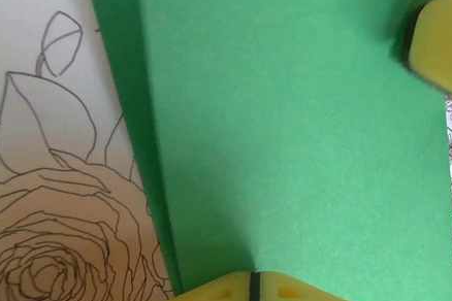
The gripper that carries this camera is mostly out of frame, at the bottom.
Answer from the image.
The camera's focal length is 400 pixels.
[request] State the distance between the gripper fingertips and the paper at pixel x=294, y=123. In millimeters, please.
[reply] I'd put it at 40 millimeters.
